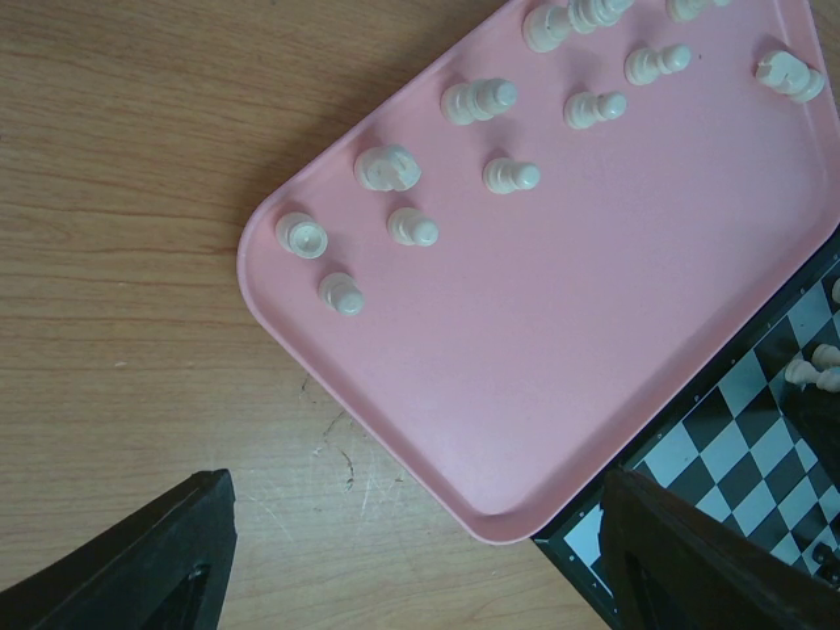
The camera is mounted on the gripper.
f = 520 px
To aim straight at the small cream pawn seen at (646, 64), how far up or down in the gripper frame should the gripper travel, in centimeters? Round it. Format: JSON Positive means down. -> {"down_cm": -8}
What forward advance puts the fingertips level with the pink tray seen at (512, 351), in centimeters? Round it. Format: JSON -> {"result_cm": 15}
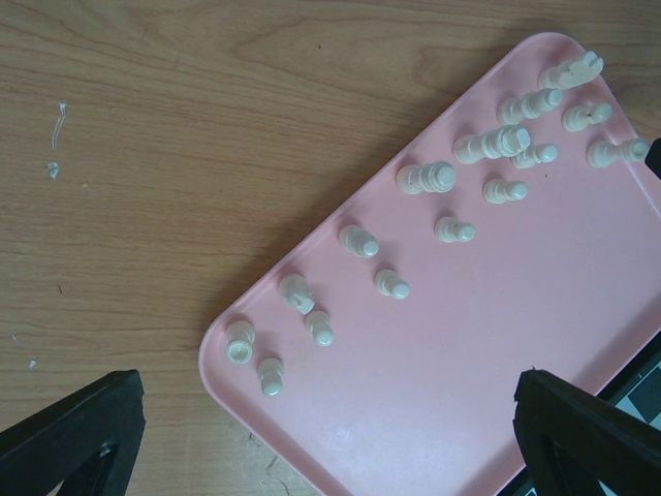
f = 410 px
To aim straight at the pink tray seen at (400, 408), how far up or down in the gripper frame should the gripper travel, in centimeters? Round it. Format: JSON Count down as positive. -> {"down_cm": 13}
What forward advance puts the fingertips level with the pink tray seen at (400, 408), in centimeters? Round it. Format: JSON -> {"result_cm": 13}
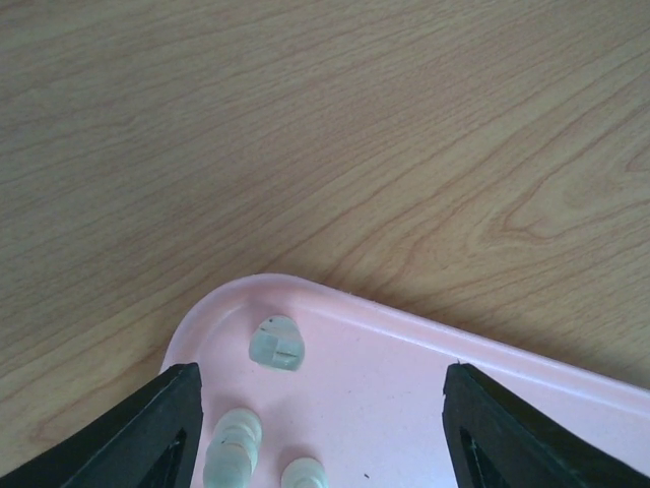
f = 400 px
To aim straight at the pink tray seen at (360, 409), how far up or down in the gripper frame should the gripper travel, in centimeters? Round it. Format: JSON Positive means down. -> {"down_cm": 4}
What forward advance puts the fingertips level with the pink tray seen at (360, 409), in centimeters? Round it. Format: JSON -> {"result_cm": 3}
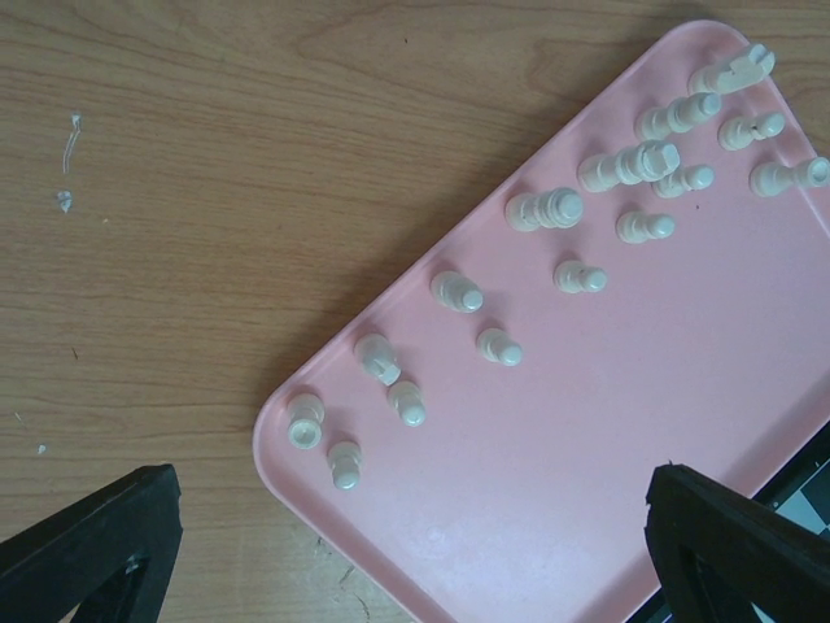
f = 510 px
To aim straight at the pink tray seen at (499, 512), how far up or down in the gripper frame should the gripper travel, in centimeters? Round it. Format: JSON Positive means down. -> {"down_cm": 13}
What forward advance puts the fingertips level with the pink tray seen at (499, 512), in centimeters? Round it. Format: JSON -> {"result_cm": 12}
